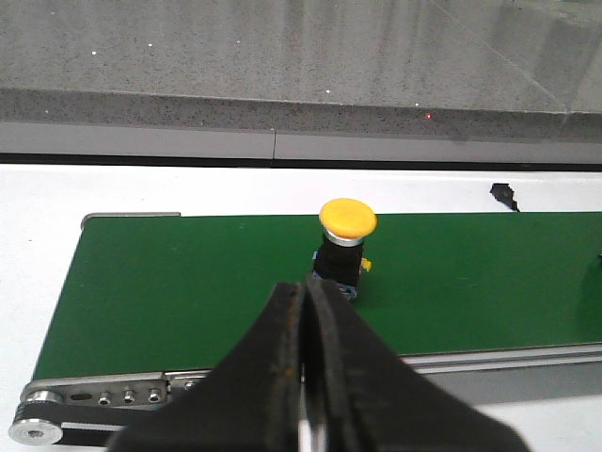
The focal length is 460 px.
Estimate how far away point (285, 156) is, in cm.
60.9
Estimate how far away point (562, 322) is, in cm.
35.1
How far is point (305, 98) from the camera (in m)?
0.560
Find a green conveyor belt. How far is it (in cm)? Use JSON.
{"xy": [164, 292], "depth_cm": 33.5}
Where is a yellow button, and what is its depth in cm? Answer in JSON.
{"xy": [345, 217], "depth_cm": 31.1}
